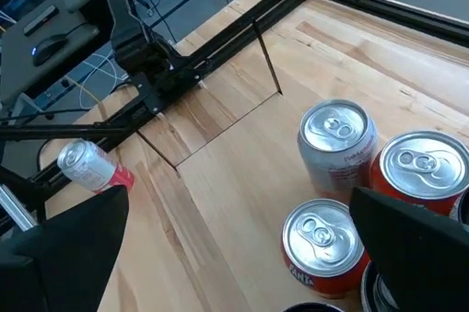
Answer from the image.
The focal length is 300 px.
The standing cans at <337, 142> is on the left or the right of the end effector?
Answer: right
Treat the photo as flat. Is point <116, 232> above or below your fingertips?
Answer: below
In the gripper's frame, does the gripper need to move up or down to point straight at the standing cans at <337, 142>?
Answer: down
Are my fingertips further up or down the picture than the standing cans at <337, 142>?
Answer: down
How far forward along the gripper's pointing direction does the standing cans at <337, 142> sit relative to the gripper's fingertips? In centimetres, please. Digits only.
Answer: 13.2
